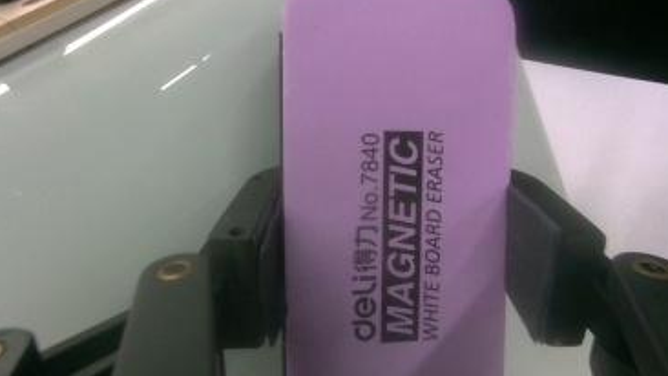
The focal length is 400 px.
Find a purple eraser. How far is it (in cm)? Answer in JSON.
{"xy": [400, 44], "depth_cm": 8.2}
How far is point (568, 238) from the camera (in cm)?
6.9
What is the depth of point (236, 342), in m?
0.073
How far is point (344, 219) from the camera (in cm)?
8.3
